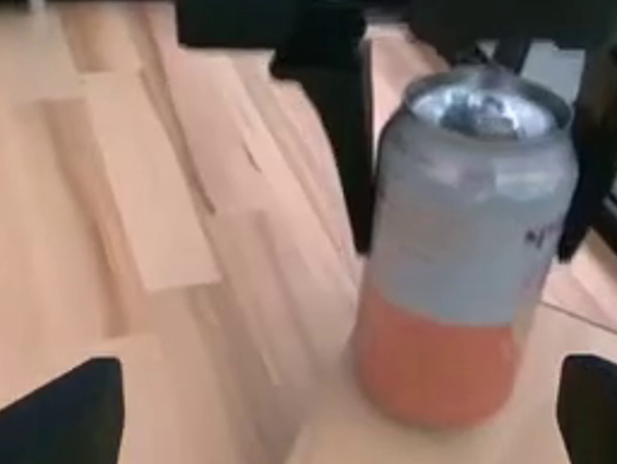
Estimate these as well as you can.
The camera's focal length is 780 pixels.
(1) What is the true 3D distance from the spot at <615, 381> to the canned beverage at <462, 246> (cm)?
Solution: 15.5
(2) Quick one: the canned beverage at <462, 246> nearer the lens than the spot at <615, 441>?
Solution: Nope.
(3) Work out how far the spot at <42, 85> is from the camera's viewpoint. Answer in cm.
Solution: 51.5
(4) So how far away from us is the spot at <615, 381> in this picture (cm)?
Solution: 9.5
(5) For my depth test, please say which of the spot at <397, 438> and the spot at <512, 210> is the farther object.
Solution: spot at <397, 438>
